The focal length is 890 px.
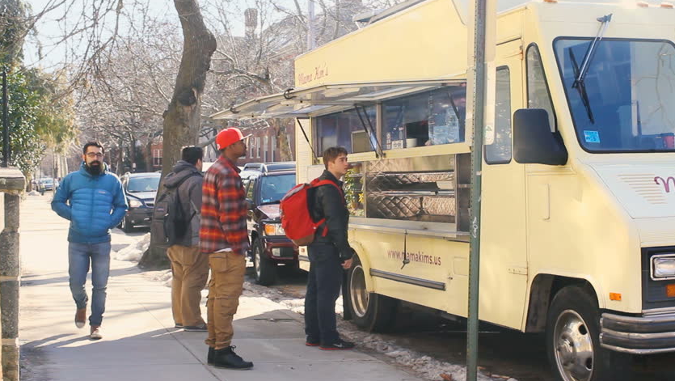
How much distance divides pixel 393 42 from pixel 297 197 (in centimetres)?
203

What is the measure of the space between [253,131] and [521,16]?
4076 cm

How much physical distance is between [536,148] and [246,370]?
288 cm

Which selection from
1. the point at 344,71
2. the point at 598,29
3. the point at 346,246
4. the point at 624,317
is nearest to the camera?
the point at 624,317

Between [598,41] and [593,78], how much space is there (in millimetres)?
298

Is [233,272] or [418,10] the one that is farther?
[418,10]

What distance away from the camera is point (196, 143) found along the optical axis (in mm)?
16521

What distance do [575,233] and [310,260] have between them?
2.98 meters

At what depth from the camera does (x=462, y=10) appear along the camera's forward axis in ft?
24.8

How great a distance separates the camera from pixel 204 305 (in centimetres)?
1070

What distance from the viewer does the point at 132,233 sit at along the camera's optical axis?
1089 inches

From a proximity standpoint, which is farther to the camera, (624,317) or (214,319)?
(214,319)

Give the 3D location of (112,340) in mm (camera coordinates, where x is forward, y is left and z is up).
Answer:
(8443, 2133, -1419)

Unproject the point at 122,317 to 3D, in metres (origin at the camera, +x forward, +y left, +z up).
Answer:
(9.83, 2.38, -1.40)

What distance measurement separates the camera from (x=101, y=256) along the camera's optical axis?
27.5 ft

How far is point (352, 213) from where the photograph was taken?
9703 mm

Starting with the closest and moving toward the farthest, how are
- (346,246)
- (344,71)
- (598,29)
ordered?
(598,29), (346,246), (344,71)

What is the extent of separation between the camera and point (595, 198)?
5.73m

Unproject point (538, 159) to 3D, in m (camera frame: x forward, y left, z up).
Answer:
(6.02, -1.36, 0.21)

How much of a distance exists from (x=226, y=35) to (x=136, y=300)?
19.1 meters

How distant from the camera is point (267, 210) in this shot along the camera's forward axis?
46.3 ft

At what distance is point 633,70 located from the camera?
6448 mm

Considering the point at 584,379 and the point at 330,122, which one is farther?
the point at 330,122
